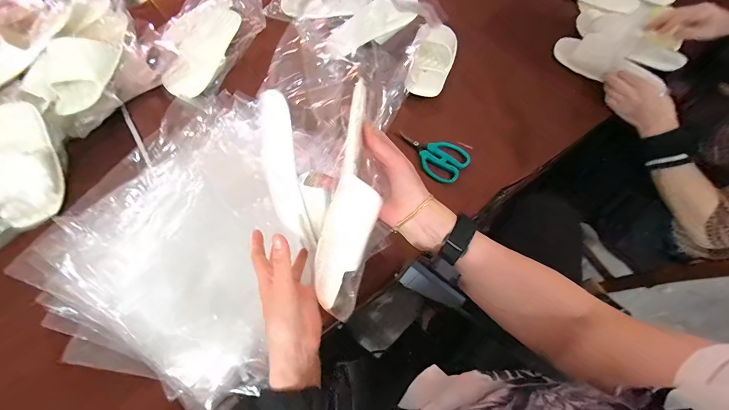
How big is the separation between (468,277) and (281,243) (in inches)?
8.15

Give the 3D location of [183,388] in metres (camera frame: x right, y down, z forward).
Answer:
(-0.243, 0.247, 0.425)

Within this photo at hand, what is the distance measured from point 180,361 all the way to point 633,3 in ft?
3.926

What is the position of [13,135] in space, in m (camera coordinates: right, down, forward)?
(-0.638, -0.126, 0.572)

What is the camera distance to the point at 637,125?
0.630m

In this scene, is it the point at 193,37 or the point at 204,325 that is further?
the point at 193,37

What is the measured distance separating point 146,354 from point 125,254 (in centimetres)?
14.6

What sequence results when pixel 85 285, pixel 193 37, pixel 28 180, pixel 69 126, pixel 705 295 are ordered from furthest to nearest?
1. pixel 705 295
2. pixel 193 37
3. pixel 69 126
4. pixel 28 180
5. pixel 85 285

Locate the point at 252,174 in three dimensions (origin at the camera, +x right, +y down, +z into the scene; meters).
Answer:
(-0.194, -0.054, 0.548)

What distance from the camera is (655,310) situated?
59.62 inches

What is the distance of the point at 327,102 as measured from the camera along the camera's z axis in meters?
0.359

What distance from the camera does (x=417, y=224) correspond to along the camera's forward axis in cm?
35.6

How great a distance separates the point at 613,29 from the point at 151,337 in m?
1.083

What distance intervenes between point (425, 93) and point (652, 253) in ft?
2.276

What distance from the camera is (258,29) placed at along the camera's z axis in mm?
724

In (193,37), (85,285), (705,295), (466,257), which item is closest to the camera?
(466,257)

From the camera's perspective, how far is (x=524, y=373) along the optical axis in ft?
1.154

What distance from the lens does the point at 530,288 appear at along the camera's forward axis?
0.323 m

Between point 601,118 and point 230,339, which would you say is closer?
point 230,339

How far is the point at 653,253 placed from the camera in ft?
2.544

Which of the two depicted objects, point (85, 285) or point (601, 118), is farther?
point (601, 118)

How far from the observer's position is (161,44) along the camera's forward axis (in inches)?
27.47

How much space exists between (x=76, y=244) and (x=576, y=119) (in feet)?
2.985
